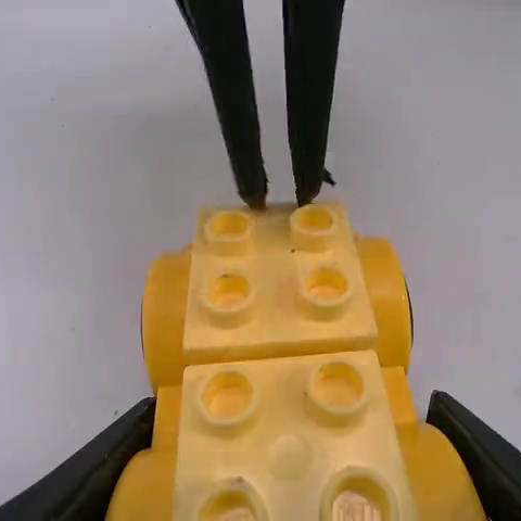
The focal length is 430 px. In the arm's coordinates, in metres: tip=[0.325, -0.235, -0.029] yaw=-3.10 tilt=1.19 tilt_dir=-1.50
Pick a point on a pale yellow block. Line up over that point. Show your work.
Pale yellow block: pixel (284, 434)
Going straight down, the gripper lands at: (294, 418)
Gap right in the picture ≈ 0.001 m
Gap up in the picture ≈ -0.014 m
Picture right, in the arm's axes = (cos(yaw), sin(yaw)) = (cos(-3.10), sin(-3.10)) = (-0.999, -0.042)
Picture up, in the arm's axes = (-sin(yaw), cos(yaw)) = (0.042, -0.999)
Move = gap right × picture right + gap up × picture up = 0.001 × (-0.999, -0.042) + (-0.014) × (0.042, -0.999) = (-0.002, 0.014) m
Target = tip + move = (0.325, -0.235) + (-0.002, 0.014) = (0.323, -0.221) m
Distance to move = √((-0.002)² + 0.014²) = 0.014 m
Lined up before the move (within 0.02 m)? 0.014 < 0.02, so yes
